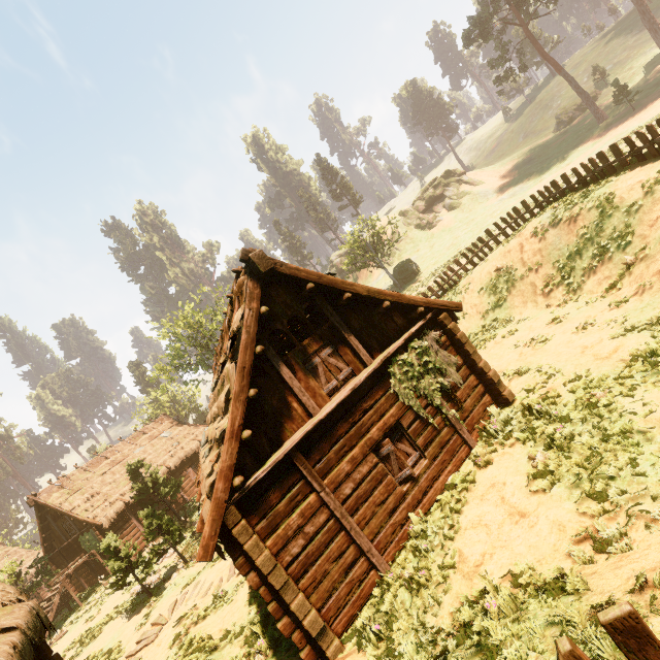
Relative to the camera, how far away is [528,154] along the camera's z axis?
49594 mm

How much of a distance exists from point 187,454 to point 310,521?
2689 centimetres

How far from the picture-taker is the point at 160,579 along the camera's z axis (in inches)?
711

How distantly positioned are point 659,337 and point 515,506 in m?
5.69

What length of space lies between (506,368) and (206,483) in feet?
34.8

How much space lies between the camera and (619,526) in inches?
194

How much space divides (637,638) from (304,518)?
19.5ft

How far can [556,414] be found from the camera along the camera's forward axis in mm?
8055

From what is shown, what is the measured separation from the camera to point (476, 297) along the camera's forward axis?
19203 mm

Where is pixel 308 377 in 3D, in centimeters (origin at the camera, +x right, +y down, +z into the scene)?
(-55, 124, 852)

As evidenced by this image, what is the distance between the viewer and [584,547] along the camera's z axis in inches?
202

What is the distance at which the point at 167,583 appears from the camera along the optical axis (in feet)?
53.6

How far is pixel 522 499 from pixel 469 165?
296 ft

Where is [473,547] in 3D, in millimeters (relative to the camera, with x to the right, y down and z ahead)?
(2842, 4289, 6520)

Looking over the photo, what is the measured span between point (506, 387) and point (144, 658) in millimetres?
14873

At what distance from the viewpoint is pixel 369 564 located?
7.43 metres

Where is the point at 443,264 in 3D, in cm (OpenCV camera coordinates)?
(1299, -747, 3762)

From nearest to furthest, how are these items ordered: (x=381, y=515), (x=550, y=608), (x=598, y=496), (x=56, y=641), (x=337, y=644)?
(x=550, y=608), (x=598, y=496), (x=337, y=644), (x=381, y=515), (x=56, y=641)

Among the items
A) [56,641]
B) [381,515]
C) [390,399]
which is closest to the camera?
[381,515]

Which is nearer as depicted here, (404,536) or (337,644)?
(337,644)

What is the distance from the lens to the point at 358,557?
739cm

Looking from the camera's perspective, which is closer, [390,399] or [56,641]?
[390,399]

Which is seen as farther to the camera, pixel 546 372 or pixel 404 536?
pixel 546 372
